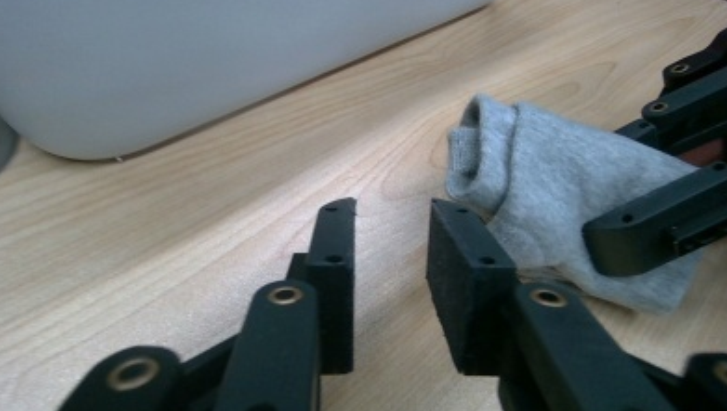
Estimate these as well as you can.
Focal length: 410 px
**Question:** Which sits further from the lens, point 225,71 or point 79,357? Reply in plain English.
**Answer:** Probably point 225,71.

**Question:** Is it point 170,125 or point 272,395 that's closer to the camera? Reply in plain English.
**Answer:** That would be point 272,395.

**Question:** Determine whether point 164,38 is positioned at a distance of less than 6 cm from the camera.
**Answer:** no

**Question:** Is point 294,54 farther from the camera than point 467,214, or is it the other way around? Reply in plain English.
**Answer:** It would be point 294,54.

